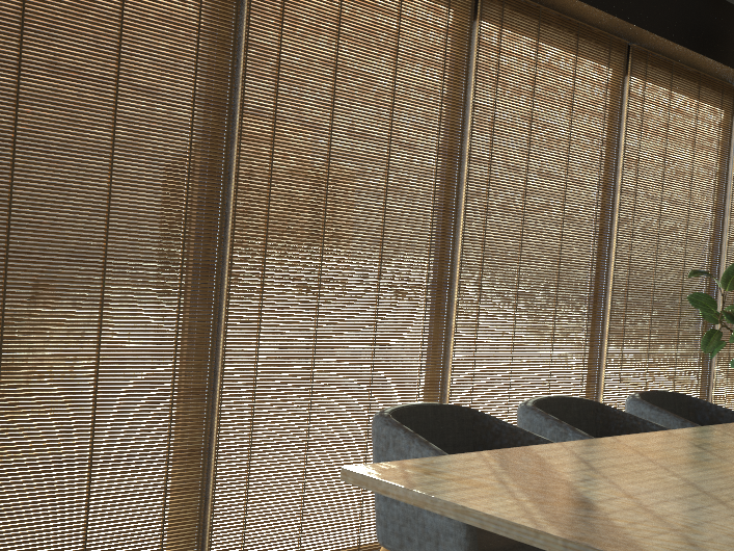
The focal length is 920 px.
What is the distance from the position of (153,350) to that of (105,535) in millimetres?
759

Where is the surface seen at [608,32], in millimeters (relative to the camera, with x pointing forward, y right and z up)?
(5729, 1506, 1508)

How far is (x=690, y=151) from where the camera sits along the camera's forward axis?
651 centimetres

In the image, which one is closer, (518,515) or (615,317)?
(518,515)

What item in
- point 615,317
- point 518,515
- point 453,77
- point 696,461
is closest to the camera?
point 518,515

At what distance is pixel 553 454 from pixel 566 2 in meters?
3.15

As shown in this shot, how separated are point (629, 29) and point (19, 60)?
12.2ft

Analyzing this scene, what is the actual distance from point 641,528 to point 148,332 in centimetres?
230

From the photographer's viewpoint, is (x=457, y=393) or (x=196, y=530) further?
(x=457, y=393)

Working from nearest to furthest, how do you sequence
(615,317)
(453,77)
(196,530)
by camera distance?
(196,530), (453,77), (615,317)

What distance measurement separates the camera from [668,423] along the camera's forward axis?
4548 millimetres

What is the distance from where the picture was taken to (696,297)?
255 inches

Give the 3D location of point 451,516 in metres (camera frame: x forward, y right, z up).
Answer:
(2.20, 0.20, -0.58)

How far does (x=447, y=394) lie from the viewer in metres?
5.00

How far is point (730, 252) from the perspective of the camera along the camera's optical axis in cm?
698

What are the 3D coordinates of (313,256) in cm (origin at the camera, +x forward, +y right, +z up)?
(431, -25, 9)

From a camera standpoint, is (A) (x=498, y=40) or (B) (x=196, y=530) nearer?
(B) (x=196, y=530)

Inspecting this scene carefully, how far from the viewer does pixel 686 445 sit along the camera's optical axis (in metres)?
3.30

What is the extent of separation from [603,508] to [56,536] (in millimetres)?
2252

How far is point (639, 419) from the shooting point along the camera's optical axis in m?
4.34

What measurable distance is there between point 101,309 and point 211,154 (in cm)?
80

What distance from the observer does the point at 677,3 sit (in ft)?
19.1

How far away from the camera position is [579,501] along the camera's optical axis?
2.31 metres
